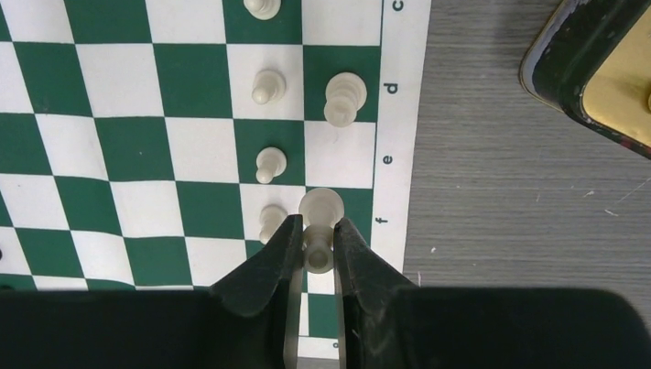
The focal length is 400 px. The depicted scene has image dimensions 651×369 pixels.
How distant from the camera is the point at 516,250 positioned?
227mm

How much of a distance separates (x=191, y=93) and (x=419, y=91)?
11.4cm

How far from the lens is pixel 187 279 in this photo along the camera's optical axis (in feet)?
0.83

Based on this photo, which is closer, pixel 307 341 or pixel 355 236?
pixel 355 236

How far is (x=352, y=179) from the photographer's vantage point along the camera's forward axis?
0.701 feet

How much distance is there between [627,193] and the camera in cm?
20.7

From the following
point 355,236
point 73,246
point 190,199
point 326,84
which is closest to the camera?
point 355,236

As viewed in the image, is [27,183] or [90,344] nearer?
[90,344]

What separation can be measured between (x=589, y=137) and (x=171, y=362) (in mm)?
222

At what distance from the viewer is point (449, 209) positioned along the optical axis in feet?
0.72

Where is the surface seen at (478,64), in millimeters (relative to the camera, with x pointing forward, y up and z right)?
(185, 57, 72)

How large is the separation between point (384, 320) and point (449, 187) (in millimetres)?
180

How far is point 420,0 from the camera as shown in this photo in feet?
0.57

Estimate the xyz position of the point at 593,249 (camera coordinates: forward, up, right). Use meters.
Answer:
(0.223, -0.037, 0.152)

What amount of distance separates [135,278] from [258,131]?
0.436ft

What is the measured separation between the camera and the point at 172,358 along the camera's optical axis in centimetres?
3.2

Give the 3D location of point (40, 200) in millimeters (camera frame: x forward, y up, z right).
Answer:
(235, -9, -170)

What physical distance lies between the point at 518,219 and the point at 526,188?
1.9cm

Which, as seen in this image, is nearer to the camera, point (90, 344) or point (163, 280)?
point (90, 344)

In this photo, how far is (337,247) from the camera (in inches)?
4.62

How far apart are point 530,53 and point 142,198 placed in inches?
8.52

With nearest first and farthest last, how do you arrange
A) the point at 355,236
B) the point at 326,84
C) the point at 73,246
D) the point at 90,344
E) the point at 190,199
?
the point at 90,344, the point at 355,236, the point at 326,84, the point at 190,199, the point at 73,246

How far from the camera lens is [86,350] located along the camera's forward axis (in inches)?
1.22
